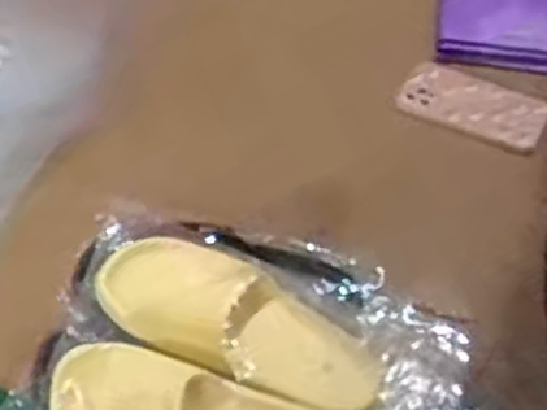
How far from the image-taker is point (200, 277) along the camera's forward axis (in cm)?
77.5

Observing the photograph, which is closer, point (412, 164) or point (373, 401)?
point (373, 401)

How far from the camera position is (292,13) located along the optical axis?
1.125 meters

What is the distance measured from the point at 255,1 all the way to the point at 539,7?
328 millimetres

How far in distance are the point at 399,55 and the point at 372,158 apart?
0.406ft

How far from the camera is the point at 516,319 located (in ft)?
3.565

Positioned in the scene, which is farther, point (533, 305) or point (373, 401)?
point (533, 305)

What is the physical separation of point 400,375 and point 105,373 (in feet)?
0.829

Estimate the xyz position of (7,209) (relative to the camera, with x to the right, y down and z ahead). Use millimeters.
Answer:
(-261, 4, 949)

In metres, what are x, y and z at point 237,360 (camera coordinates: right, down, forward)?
(-0.028, 0.120, 0.744)

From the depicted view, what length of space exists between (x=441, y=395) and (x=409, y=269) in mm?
331

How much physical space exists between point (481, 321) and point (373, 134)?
0.256 meters

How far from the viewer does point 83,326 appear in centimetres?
82.2

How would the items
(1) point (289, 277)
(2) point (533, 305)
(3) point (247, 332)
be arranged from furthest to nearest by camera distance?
(2) point (533, 305) → (1) point (289, 277) → (3) point (247, 332)

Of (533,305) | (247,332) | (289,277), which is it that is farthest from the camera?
(533,305)

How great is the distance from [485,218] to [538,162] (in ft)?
0.375

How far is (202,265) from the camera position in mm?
785

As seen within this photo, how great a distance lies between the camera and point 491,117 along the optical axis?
1013 mm

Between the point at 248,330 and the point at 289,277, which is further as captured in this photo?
the point at 289,277

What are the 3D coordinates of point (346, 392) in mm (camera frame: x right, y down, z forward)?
(60, 155, 795)

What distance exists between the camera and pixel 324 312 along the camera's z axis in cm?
82.0

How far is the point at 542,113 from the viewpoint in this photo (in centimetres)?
100.5

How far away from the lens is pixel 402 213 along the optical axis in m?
1.115
